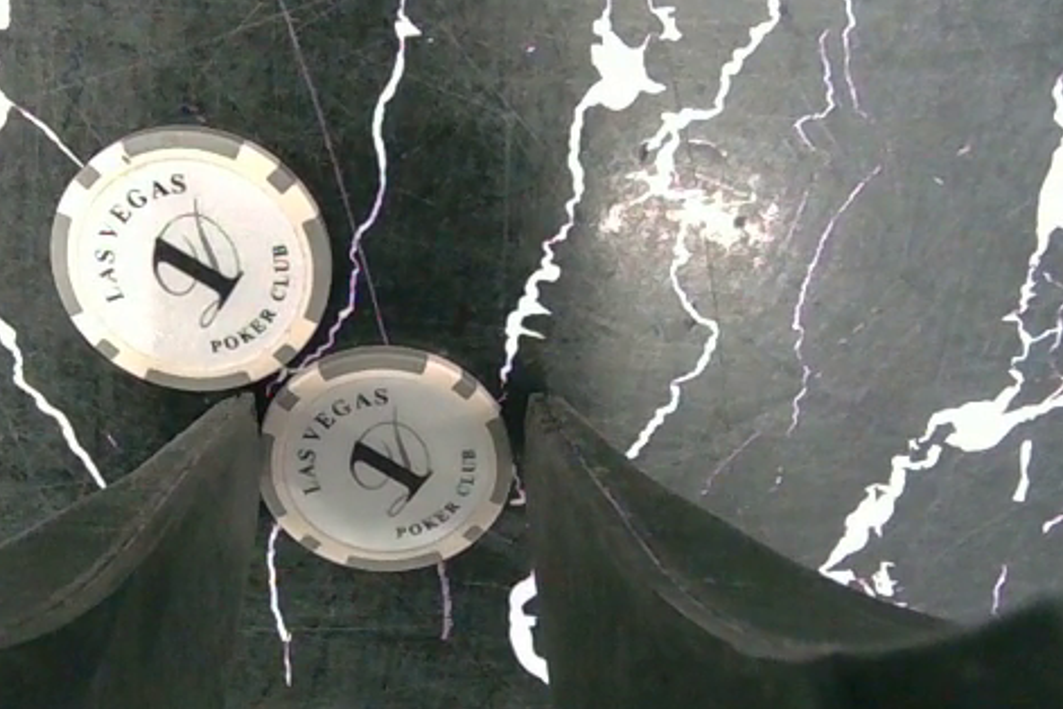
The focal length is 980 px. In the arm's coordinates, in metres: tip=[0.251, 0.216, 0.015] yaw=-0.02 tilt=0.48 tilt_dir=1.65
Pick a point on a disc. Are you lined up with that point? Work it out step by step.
Disc: pixel (389, 454)
Where the gripper would land: (388, 419)
Offset right in the picture ≈ 0.000 m
Offset up in the picture ≈ -0.006 m
Picture right, in the arm's axes = (cos(yaw), sin(yaw)) = (cos(-0.02), sin(-0.02)) = (1.000, -0.020)
Picture up, in the arm's axes = (-sin(yaw), cos(yaw)) = (0.020, 1.000)
Move = offset right · picture right + offset up · picture up = 0.000 · (1.000, -0.020) + (-0.006) · (0.020, 1.000) = (0.000, -0.006) m
Goal = tip + move = (0.251, 0.216) + (0.000, -0.006) = (0.251, 0.210) m
Distance to move = √(0.000² + (-0.006)²) = 0.006 m
Lined up (within 0.02 m)? 0.006 < 0.02, so yes
